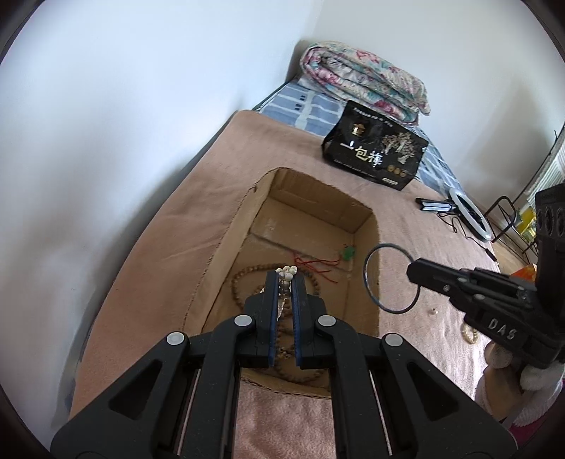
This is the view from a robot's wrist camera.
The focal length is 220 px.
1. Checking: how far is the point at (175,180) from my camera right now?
Roughly 335 millimeters
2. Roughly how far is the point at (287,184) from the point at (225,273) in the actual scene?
Roughly 158 millimeters
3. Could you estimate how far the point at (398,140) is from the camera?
Roughly 417 millimeters
